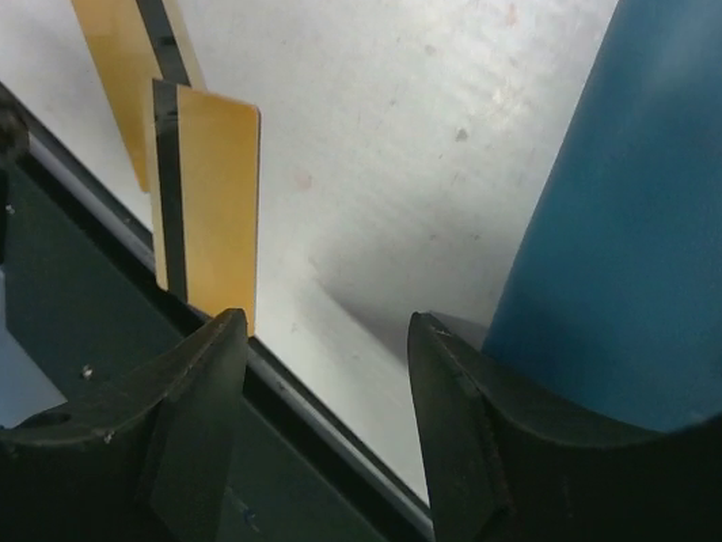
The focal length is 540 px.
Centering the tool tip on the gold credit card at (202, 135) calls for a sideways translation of 4.2 cm to the left.
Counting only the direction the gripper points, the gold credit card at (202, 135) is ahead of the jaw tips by 6.2 cm.
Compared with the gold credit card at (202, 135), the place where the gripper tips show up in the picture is lower.
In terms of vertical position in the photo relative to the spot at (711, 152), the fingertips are further down.
